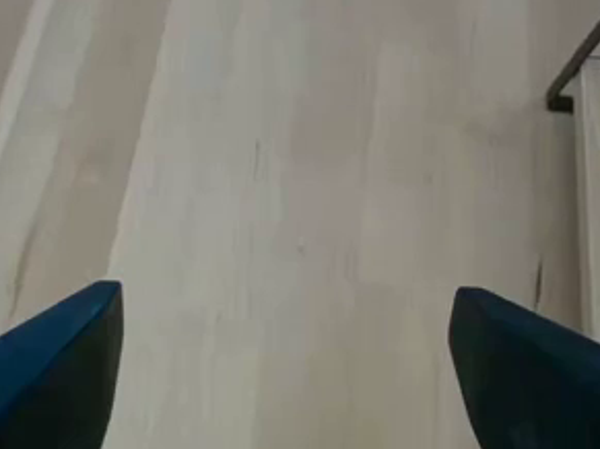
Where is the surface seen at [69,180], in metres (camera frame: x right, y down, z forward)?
(-0.140, -0.027, 0.390)

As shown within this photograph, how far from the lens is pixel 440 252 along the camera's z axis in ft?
1.267

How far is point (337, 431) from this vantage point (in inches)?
13.78

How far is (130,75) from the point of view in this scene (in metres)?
0.417

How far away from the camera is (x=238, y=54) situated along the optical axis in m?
0.425

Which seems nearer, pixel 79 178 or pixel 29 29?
pixel 79 178

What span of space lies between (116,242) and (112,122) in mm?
79

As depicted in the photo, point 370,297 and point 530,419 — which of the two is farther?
point 370,297

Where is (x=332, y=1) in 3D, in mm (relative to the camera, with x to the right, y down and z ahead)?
(21, -149, 442)

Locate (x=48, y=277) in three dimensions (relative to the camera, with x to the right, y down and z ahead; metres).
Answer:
(-0.144, 0.030, 0.369)

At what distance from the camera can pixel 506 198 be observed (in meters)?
0.399

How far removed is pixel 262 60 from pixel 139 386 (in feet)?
0.702

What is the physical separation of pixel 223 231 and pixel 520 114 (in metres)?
0.194

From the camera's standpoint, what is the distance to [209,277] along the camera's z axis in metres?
0.374

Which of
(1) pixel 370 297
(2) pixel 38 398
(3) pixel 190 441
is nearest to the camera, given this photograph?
(2) pixel 38 398

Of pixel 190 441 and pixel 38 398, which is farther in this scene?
pixel 190 441

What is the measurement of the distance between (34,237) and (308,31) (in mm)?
216

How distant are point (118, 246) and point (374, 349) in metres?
0.154

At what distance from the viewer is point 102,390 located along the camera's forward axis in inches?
3.66

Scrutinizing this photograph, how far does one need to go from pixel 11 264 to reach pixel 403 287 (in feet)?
0.731

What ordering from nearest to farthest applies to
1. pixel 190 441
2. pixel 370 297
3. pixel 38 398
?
pixel 38 398 → pixel 190 441 → pixel 370 297

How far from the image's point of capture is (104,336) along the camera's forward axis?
9.1cm

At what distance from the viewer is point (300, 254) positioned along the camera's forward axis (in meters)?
0.382
